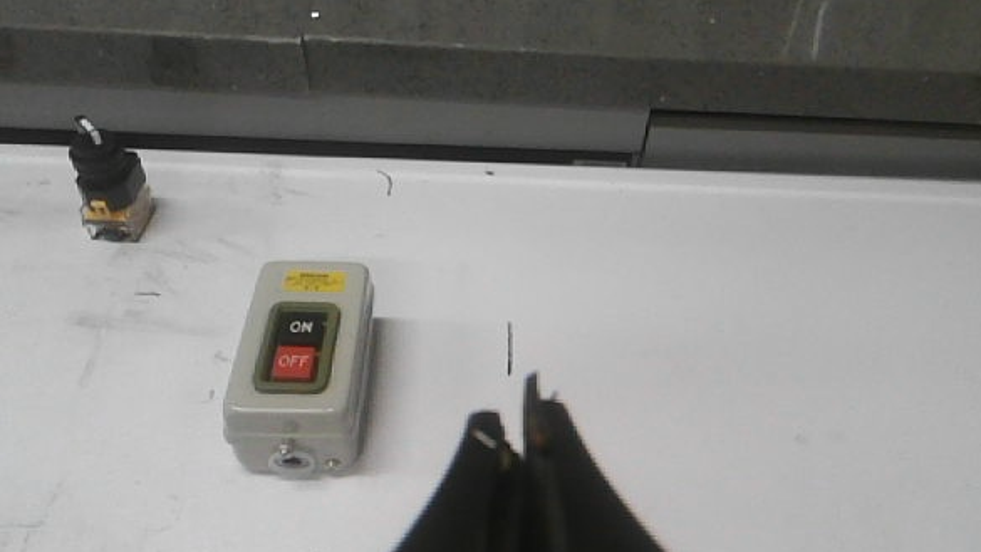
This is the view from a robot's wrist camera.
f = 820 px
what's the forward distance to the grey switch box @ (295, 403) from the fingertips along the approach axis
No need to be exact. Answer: 21 cm
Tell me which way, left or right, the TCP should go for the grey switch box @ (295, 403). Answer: left
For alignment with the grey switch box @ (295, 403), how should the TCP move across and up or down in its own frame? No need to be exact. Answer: left 10 cm and down 12 cm
